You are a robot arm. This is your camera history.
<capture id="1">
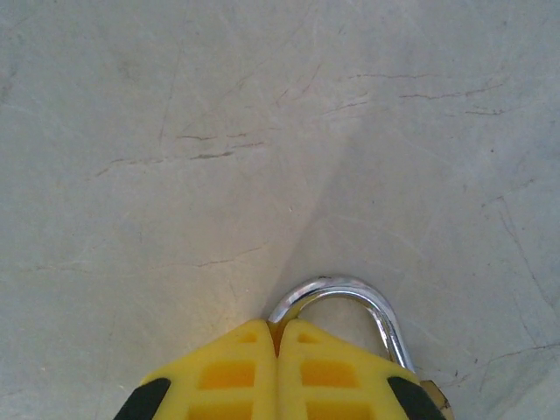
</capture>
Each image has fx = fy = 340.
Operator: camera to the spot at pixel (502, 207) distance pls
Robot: 9.8 cm
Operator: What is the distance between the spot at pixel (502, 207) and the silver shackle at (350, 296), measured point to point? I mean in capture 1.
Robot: 5.1 cm
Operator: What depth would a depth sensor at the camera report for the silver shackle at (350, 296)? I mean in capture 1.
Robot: 9.4 cm
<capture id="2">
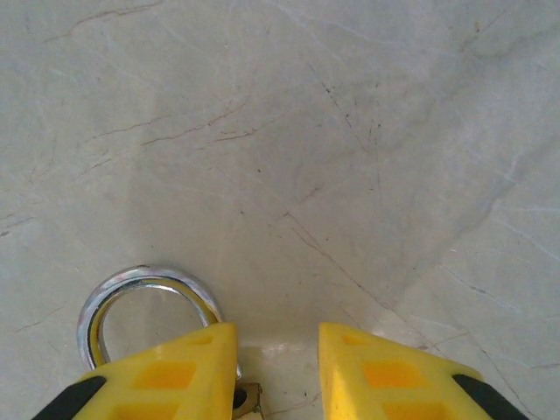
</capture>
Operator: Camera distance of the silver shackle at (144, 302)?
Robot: 9.8 cm
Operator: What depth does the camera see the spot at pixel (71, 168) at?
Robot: 9.0 cm
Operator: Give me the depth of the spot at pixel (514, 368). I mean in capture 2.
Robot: 10.4 cm
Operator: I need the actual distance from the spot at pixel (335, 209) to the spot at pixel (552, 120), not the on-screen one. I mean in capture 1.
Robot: 6.6 cm
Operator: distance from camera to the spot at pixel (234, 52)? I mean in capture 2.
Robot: 8.5 cm
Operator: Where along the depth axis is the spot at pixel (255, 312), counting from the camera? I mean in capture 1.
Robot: 9.3 cm
